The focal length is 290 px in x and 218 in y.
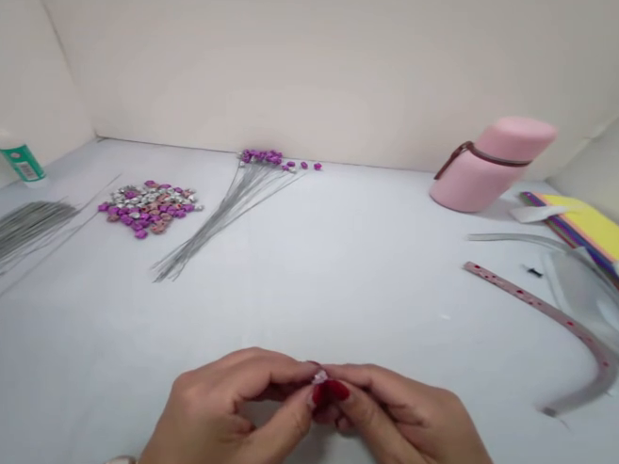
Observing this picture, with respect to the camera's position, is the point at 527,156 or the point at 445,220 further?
the point at 445,220

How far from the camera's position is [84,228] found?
0.300 m

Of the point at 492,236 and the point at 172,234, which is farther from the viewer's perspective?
the point at 492,236

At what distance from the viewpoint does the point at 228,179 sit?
16.62 inches

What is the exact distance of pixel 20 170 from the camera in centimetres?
30.2

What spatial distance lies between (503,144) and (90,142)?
61.5cm

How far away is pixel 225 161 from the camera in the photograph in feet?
1.481

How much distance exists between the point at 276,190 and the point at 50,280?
0.302m

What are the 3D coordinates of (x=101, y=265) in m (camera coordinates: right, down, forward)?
(-0.211, 0.047, 0.274)

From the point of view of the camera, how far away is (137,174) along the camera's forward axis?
0.389 meters

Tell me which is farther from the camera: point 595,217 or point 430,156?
point 430,156

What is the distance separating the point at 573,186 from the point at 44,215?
0.807 meters

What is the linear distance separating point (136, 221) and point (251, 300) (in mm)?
181

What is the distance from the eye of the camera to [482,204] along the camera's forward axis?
0.462 m

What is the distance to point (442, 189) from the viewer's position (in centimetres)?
46.9

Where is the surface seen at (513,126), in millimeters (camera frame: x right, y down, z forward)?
(239, -171, 383)

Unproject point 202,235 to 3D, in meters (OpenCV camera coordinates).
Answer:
(-0.127, 0.006, 0.335)

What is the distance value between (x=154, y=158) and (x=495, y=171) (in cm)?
48.2

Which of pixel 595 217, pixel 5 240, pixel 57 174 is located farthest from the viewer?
pixel 595 217

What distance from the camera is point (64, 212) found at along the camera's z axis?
30.9 cm

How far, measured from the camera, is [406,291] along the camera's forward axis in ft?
1.127

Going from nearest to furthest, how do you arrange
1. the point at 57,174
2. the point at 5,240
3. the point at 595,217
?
the point at 5,240
the point at 57,174
the point at 595,217

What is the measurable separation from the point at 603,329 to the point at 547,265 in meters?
0.094
